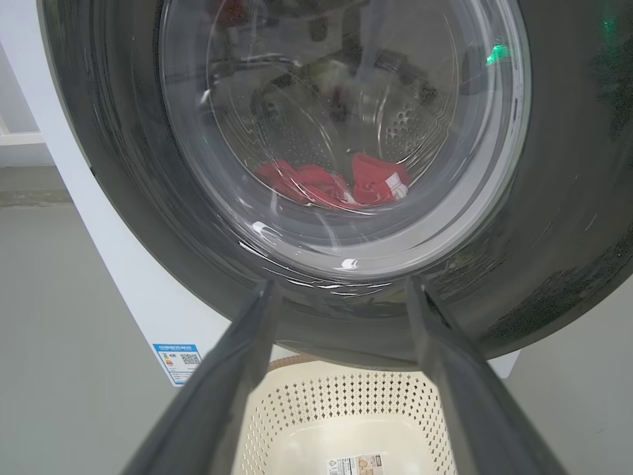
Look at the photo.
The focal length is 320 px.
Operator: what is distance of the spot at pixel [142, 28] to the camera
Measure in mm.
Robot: 258 mm.
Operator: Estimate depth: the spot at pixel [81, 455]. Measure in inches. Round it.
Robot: 19 in.
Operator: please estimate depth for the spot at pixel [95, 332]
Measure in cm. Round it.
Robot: 67 cm.
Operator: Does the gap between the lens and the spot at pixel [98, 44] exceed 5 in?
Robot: Yes.
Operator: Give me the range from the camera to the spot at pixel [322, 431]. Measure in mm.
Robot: 483 mm.
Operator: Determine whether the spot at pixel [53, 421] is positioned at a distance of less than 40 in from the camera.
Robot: Yes.
